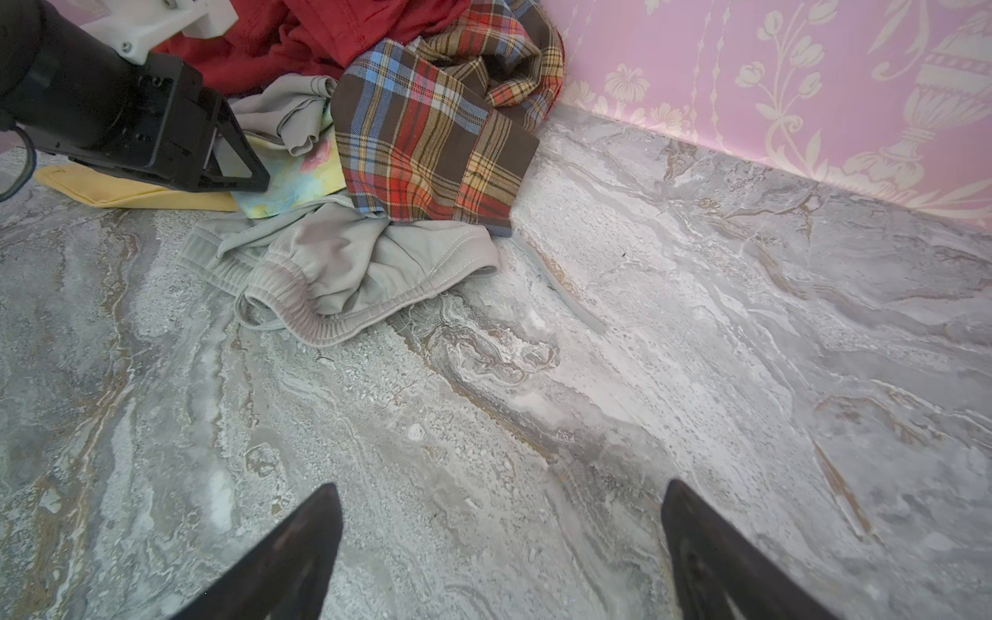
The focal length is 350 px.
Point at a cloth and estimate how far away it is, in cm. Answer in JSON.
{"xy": [325, 267], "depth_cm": 24.5}
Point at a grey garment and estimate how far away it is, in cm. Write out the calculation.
Pixel: (280, 114)
Edge pixels: (265, 138), (298, 74)
Apparent size = sqrt((298 - 265)^2 + (138 - 74)^2) = 72 px
Actual size ≈ 5.8 cm
Distance = focal length * actual size / apparent size = 350 * 5.8 / 72 = 28.2 cm
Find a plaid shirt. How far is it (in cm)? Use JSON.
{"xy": [435, 156], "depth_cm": 28.7}
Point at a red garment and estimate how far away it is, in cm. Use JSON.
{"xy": [308, 37], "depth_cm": 27.8}
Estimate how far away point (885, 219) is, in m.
0.338
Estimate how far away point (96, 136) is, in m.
0.198
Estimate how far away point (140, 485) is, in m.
0.205
